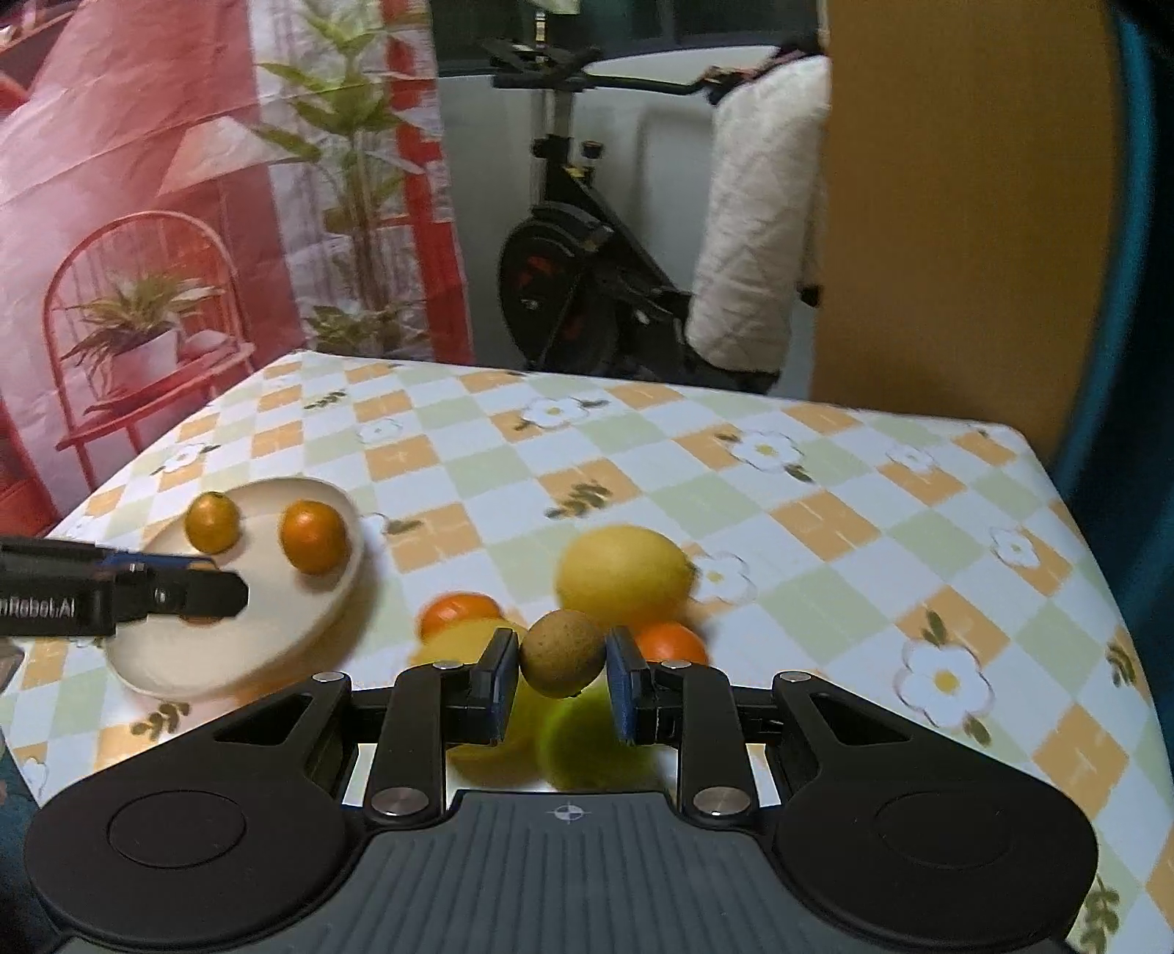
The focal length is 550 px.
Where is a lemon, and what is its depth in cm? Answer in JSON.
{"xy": [621, 574], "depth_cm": 23.3}
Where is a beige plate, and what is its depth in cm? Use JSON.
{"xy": [165, 657], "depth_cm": 26.3}
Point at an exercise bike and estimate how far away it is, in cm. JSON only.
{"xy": [588, 303], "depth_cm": 124.8}
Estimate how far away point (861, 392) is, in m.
0.551
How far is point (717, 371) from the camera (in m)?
0.823
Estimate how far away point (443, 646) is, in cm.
20.8
